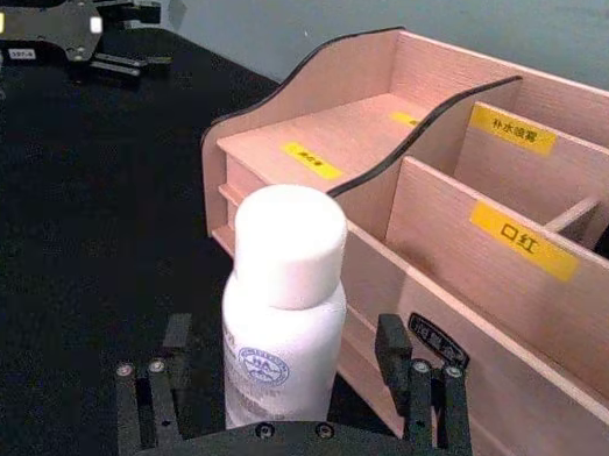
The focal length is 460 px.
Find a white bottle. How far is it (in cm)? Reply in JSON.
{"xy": [283, 299], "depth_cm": 14.1}
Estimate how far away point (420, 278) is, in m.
0.199
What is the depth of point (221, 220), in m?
0.355
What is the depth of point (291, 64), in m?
0.624
